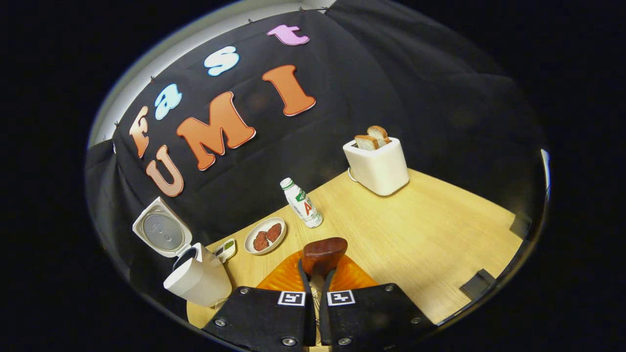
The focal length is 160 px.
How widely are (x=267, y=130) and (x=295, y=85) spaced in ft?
0.931

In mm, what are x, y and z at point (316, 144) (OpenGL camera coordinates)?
(7, 194, -741)

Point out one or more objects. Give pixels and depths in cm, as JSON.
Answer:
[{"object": "toaster", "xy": [377, 166], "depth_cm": 38.4}, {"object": "wooden spoon", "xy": [324, 254], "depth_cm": 9.4}, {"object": "small dish", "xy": [225, 249], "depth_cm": 59.1}, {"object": "plate", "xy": [267, 250], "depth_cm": 46.0}, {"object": "bottle", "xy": [301, 203], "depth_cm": 45.3}]

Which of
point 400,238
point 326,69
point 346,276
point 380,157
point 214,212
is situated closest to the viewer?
point 346,276

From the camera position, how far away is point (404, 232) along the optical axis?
29.6 centimetres

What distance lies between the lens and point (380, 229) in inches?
13.65

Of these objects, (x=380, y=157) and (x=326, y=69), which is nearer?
(x=380, y=157)

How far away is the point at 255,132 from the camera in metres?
0.658

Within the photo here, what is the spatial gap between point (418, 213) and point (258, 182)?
0.697 m

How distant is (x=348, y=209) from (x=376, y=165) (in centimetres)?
18.6

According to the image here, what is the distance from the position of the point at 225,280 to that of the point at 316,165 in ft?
2.282

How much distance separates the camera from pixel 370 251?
1.001 ft

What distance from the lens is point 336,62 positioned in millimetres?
587

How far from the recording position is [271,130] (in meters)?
0.672

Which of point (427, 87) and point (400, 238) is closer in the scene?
point (400, 238)

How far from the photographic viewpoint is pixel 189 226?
756 millimetres

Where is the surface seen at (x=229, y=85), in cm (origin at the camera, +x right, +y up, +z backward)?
(-41.8, 52.0, -53.7)

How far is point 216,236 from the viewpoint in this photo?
2.700ft
